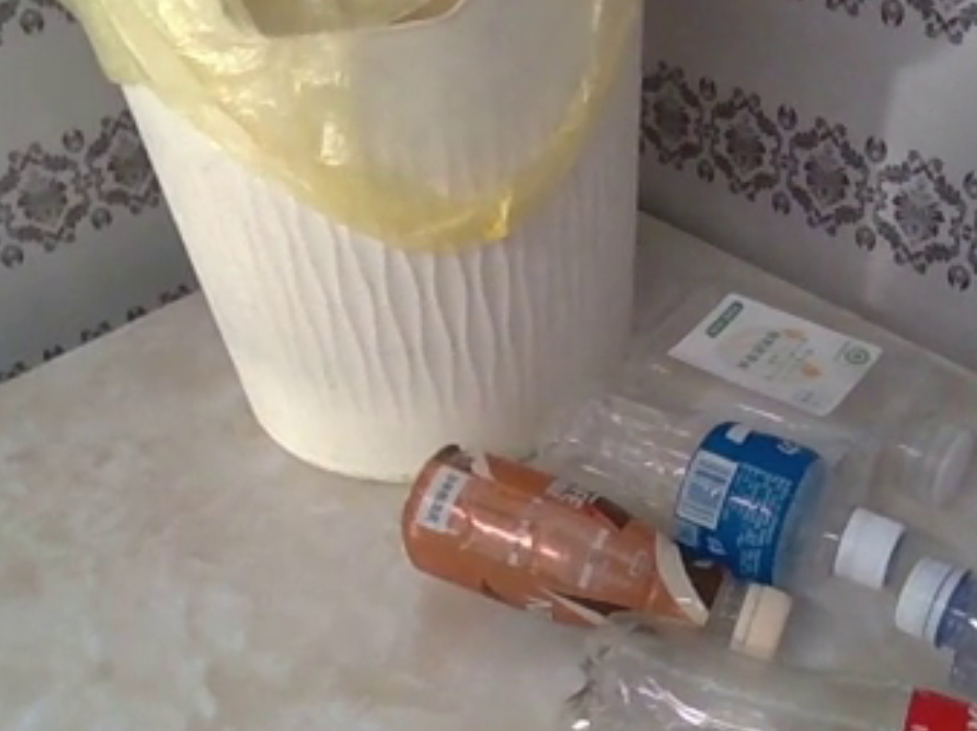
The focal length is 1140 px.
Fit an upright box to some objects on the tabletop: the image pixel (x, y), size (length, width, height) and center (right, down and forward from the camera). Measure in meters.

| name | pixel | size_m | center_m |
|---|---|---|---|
| clear plastic bottle | [778, 509] | [0.186, 0.074, 0.063] | [0.118, 0.064, 0.492] |

